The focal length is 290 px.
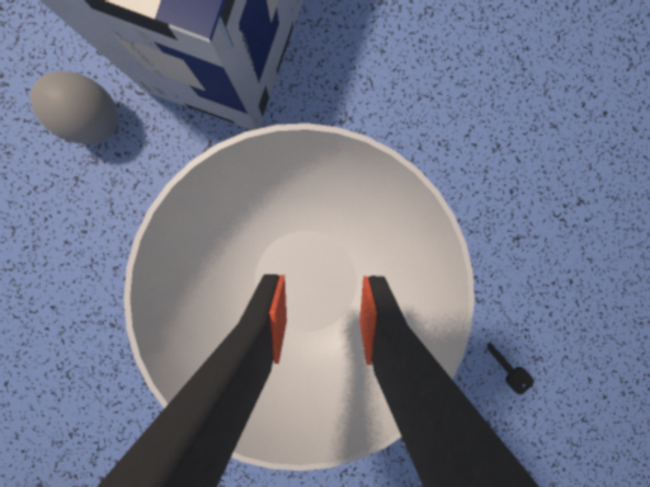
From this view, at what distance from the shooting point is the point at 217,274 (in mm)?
199

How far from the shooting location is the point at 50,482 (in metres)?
0.213

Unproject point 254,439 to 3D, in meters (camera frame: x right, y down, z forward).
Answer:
(-0.040, 0.112, 0.164)

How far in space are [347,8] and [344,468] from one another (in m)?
0.349

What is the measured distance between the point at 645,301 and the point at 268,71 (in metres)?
0.336

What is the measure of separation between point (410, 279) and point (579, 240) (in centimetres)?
14.8

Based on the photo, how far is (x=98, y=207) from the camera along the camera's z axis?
20.9cm

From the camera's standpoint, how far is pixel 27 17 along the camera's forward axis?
20.3 centimetres

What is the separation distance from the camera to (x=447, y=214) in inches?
6.09

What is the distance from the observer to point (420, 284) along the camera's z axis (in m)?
0.189

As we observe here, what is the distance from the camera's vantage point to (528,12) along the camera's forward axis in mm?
219

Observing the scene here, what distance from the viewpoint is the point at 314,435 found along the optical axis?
0.171 metres

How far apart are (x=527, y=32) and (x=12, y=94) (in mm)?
381

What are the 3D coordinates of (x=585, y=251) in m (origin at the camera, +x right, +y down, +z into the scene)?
(0.205, 0.007, 0.226)
